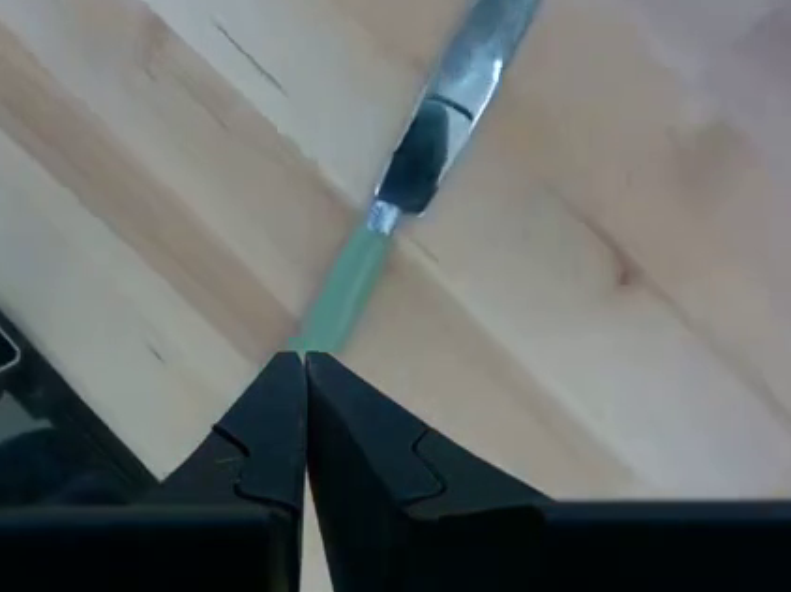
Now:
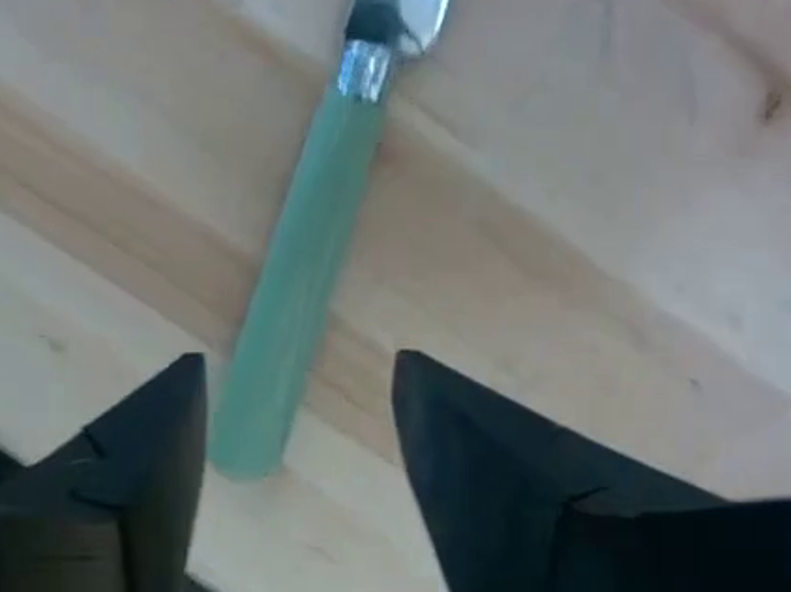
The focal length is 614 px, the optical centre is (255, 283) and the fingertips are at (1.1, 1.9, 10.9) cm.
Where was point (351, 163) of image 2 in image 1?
[368, 270]
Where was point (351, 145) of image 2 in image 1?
[369, 259]
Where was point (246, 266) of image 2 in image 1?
[292, 322]
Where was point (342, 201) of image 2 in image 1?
[357, 291]
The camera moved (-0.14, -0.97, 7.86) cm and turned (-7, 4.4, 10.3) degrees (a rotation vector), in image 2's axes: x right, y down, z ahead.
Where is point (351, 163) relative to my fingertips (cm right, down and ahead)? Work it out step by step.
In image 1: (368, 270)
Lens distortion: small
With the camera's turn undone = (368, 270) rotated by (7, -4.4, -10.3) degrees = (310, 179)
Parallax in x = 310 − 351 = -41 px
Pixels from centre = 310 − 255 = 55 px
Depth = (focal length × move right − pixels from centre × move ahead) ÷ parallax = (614 × (-0.14) − 55 × 7.86) ÷ (-41) = (-85.96 − 432.3) ÷ (-41) = -518.26 ÷ (-41) = 12.6 cm
Right of the camera = (x − centre x) × depth ÷ focal length = (351 − 255) × 12.6 ÷ 614 = 2.0 cm
Down from the camera = (y − centre y) × depth ÷ focal length = (163 − 283) × 12.6 ÷ 614 = -2.5 cm
Offset = (right, down, depth) − fingertips = (2.0, -2.5, 12.6) − (1.1, 1.9, 10.9) = (0.9, -4.4, 1.7) cm
Would closing now pinch that exact spot? no
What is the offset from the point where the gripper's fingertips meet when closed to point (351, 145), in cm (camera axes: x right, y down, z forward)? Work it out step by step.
In image 1: (369, 259)
Lens distortion: small
With the camera's turn undone = (369, 259) rotated by (7, -4.4, -10.3) degrees = (309, 168)
Parallax in x = 309 − 351 = -42 px
Pixels from centre = 309 − 255 = 54 px
Depth = (focal length × move right − pixels from centre × move ahead) ÷ parallax = (614 × (-0.14) − 54 × 7.86) ÷ (-42) = (-85.96 − 424.44) ÷ (-42) = -510.4 ÷ (-42) = 12.2 cm
Right of the camera = (x − centre x) × depth ÷ focal length = (351 − 255) × 12.2 ÷ 614 = 1.9 cm
Down from the camera = (y − centre y) × depth ÷ focal length = (145 − 283) × 12.2 ÷ 614 = -2.7 cm
Offset = (right, down, depth) − fingertips = (1.9, -2.7, 12.2) − (1.1, 1.9, 10.9) = (0.8, -4.6, 1.3) cm
Would closing now pinch that exact spot? no
